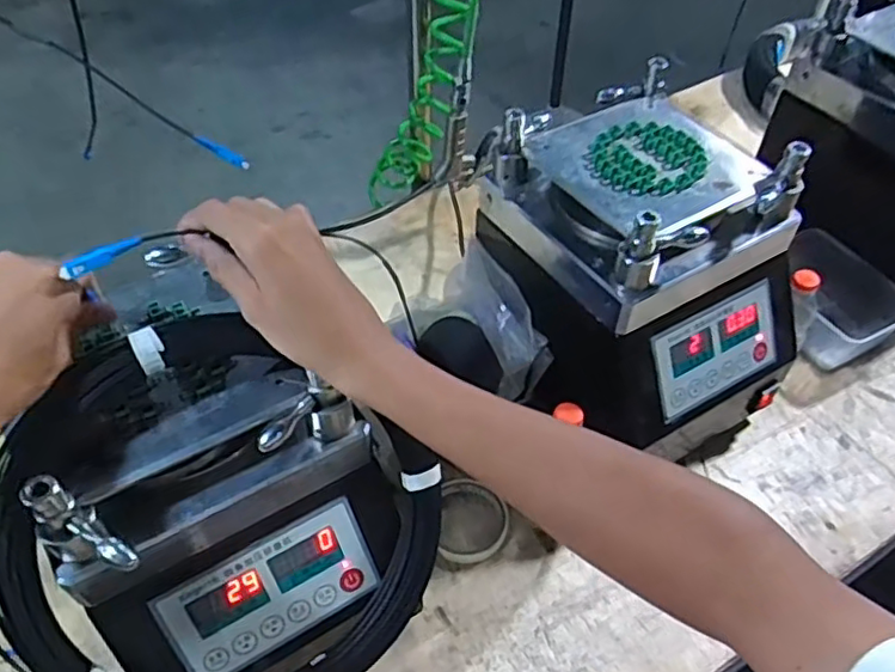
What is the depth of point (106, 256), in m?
0.402
